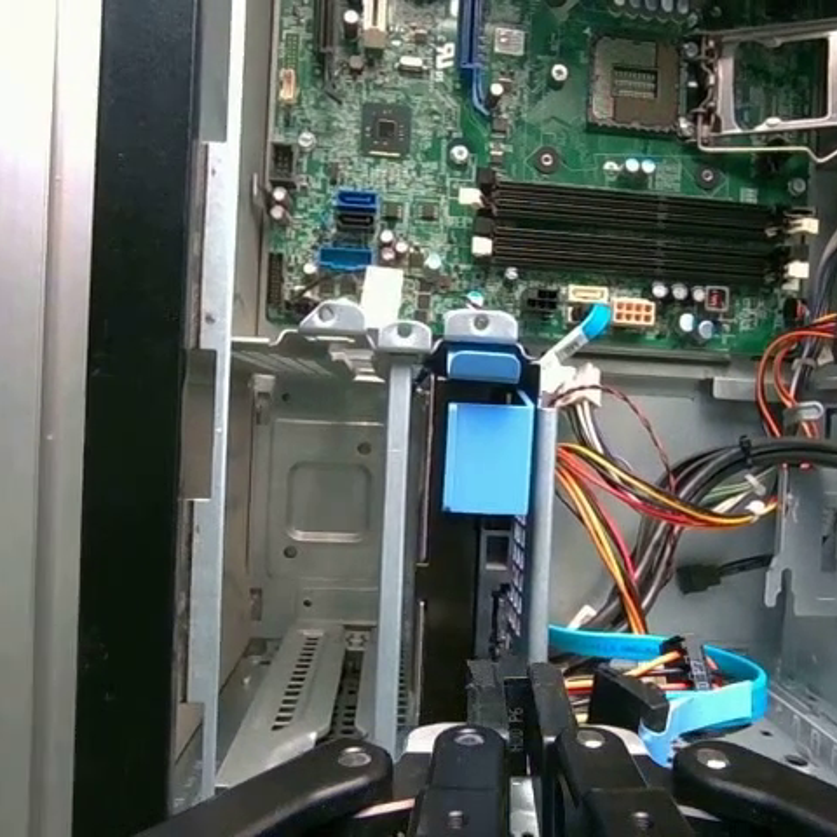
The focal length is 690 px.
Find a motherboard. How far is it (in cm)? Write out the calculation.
Location: (473, 152)
Endpoints: (267, 178), (806, 178)
Size in pixels = 806 - 267 = 539 px
Physical size ≈ 24.2 cm
Distance from the camera = focal length · physical size / size in pixels = 690 · 24.2 / 539 = 31.0 cm
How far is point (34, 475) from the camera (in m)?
0.30
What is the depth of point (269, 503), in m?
0.31
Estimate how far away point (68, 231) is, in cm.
30.2
